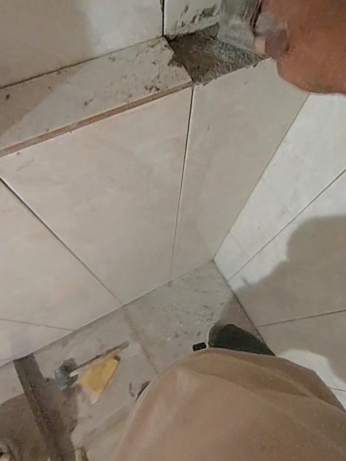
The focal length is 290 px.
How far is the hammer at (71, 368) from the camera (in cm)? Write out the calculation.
Opposite edges: (60, 388), (128, 341)
True size across the view ≈ 34.8 cm
Size in the image = √((128 − 60)² + (388 − 341)²) = 83 px
Distance = focal length × true size ÷ size in the image = 290 × 34.8 ÷ 83 = 121.6 cm
